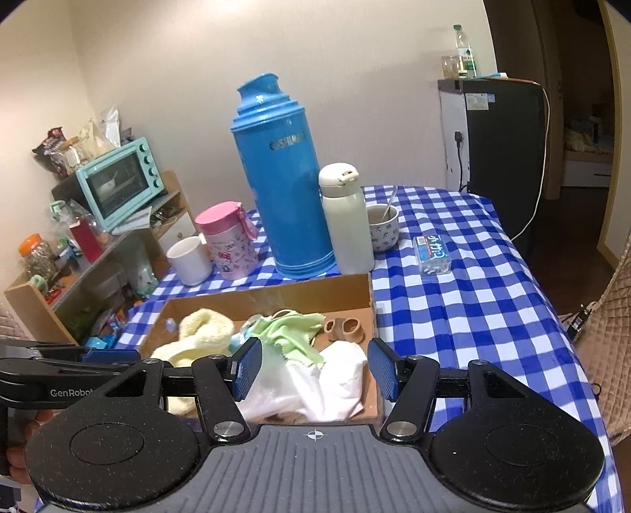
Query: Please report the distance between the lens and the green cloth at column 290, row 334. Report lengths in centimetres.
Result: Approx. 35.4 cm
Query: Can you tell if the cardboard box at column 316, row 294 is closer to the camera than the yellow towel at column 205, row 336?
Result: No
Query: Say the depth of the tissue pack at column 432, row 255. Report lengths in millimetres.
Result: Approx. 457 mm
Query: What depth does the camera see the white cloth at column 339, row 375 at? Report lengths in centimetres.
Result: Approx. 31.4 cm
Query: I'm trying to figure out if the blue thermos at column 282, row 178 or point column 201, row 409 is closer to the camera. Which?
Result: Point column 201, row 409
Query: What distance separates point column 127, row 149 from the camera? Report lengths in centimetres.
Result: Approx. 102.0 cm
